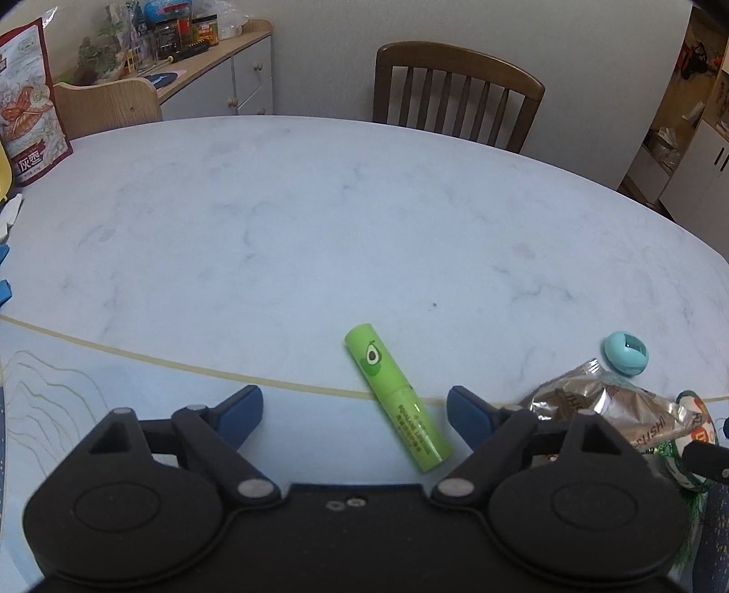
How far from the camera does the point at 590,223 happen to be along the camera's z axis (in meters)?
0.289

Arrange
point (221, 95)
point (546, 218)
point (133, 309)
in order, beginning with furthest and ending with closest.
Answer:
point (221, 95) > point (546, 218) > point (133, 309)

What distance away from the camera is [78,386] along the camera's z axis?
0.504 feet

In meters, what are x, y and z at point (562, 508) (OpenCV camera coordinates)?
(0.038, 0.037, 0.047)

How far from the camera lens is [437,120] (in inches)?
32.84

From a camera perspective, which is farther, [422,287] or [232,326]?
[422,287]

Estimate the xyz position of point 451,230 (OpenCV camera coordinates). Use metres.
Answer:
(0.072, -0.063, 0.253)

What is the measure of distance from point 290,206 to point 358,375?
14.7 cm

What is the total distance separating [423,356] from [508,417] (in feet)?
0.290

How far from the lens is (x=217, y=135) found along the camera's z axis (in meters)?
0.320

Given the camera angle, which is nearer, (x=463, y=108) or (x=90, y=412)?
(x=90, y=412)

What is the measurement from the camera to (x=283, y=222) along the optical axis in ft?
0.793

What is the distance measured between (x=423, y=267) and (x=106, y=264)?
23.9cm

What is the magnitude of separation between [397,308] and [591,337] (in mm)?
149

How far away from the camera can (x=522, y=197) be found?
0.967 feet

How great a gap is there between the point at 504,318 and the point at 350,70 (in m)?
0.925

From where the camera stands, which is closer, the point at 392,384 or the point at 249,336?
the point at 392,384

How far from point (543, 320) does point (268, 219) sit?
0.212 metres

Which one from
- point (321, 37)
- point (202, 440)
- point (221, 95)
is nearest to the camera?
point (202, 440)

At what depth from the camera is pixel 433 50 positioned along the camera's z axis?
0.647m

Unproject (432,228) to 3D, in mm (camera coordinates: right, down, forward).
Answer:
(56, -63, 251)

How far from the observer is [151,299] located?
0.195 meters

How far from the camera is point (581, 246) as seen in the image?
10.40 inches
